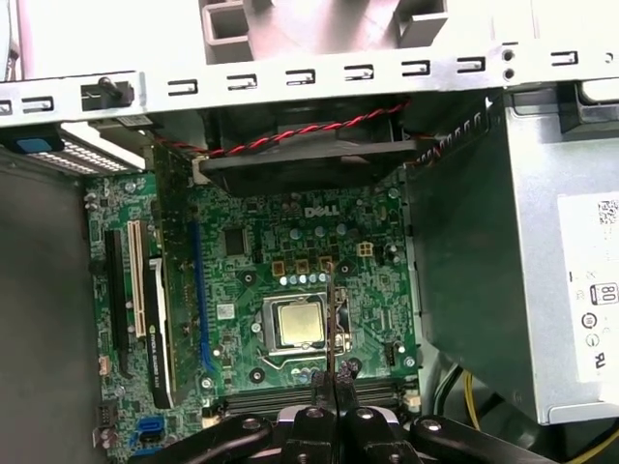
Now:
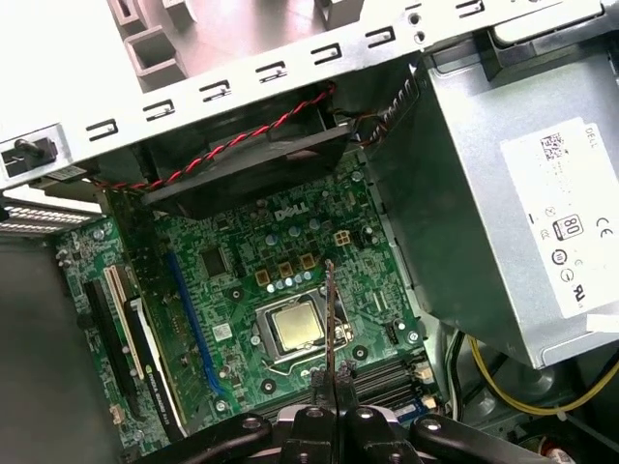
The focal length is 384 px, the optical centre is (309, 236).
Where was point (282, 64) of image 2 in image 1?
[371, 67]
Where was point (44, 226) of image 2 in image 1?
[83, 166]
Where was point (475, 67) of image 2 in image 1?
[552, 116]
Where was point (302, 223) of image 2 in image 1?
[329, 226]
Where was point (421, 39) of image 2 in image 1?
[508, 76]
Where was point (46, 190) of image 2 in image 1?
[101, 132]
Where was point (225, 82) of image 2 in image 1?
[312, 71]
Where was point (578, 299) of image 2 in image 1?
[598, 366]
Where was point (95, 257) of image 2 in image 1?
[121, 208]
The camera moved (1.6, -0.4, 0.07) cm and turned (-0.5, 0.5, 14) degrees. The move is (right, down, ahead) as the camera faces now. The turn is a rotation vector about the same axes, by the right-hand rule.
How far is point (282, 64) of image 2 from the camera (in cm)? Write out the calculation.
Match in image 1: (371, 67)
Lens distortion: small
Without the rotation = (371, 67) rotated by (0.5, -0.5, -14) degrees = (325, 54)
Parallax in x = 325 − 282 = 43 px
Pixels from centre = 325 − 309 = 16 px
Depth = (focal length × move right − pixels from centre × move ahead) ÷ parallax = (384 × 1.6 − 16 × 0.07) ÷ 43 = (614.4 − 1.12) ÷ 43 = 613.28 ÷ 43 = 14.3 cm
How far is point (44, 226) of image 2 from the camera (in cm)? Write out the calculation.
Match in image 1: (83, 166)
Lens distortion: small
Without the rotation = (83, 166) rotated by (0.5, -0.5, -14) degrees = (68, 220)
Parallax in x = 68 − 44 = 24 px
Pixels from centre = 68 − 309 = -241 px
Depth = (focal length × move right − pixels from centre × move ahead) ÷ parallax = (384 × 1.6 − (-241) × 0.07) ÷ 24 = (614.4 − (-16.87)) ÷ 24 = 631.27 ÷ 24 = 26.3 cm
